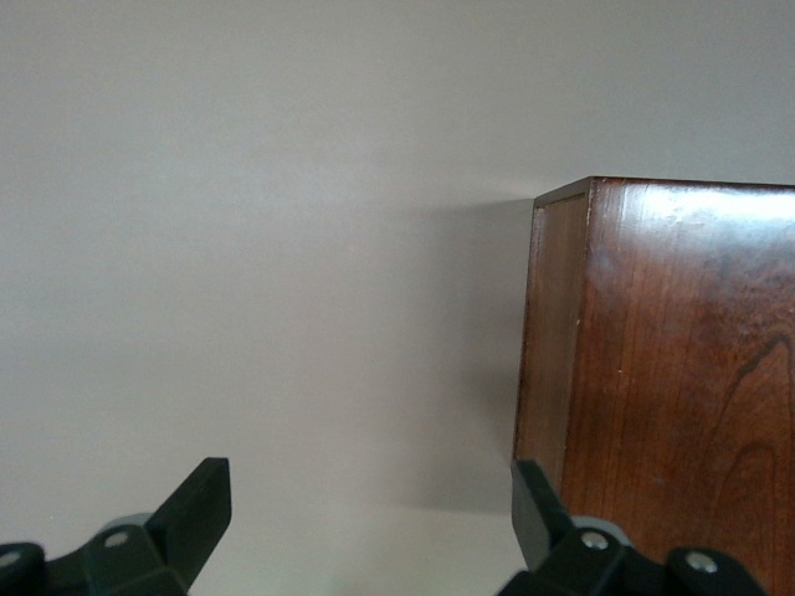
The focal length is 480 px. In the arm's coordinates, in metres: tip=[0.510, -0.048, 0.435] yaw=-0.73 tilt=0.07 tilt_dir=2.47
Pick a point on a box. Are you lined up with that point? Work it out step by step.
Box: pixel (670, 374)
Spot straight below the gripper: (417, 320)
Error right in the image ~ 0.209 m
Error up in the image ~ -0.017 m
Image right, in the arm's axes = (cos(yaw), sin(yaw)) = (cos(-0.73), sin(-0.73)) = (0.745, -0.667)
Image up, in the arm's axes = (-sin(yaw), cos(yaw)) = (0.667, 0.745)
Move = error right * image right + error up * image up = 0.209 * (0.745, -0.667) + (-0.017) * (0.667, 0.745) = (0.144, -0.152) m
Target = tip + move = (0.510, -0.048) + (0.144, -0.152) = (0.654, -0.200) m
Length of the move = sqrt(0.144**2 + (-0.152)**2) = 0.209 m
Lined up (within 0.02 m)? 0.209 >= 0.02, so no
